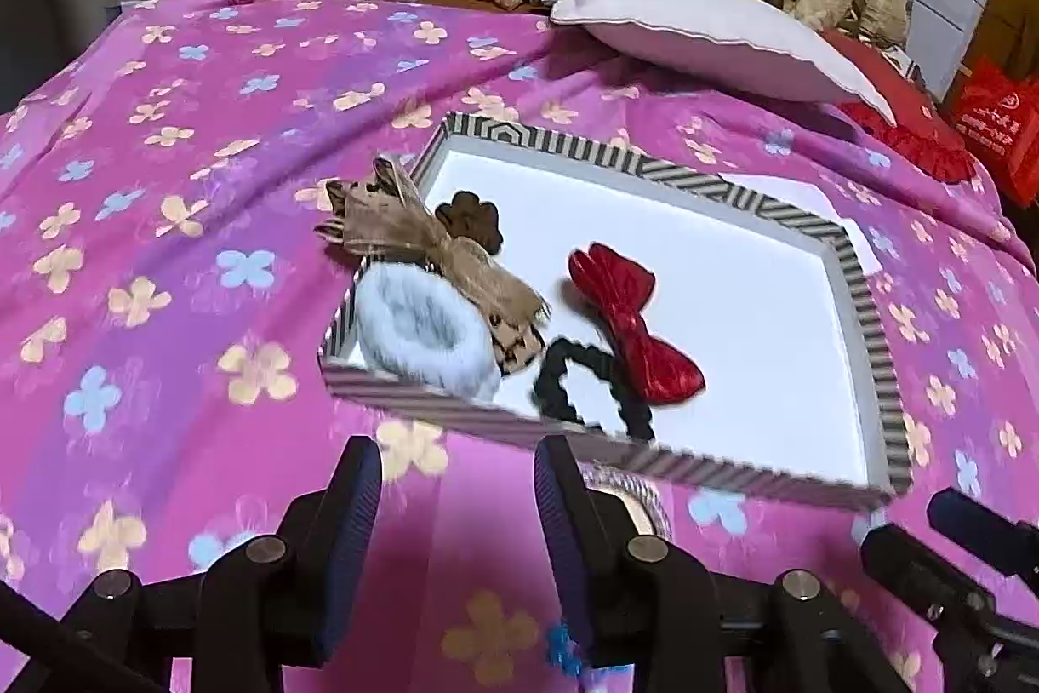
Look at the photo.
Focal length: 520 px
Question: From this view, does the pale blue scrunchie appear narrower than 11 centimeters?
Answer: yes

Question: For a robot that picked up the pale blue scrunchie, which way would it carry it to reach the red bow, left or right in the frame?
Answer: right

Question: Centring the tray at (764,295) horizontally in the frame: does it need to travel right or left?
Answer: left

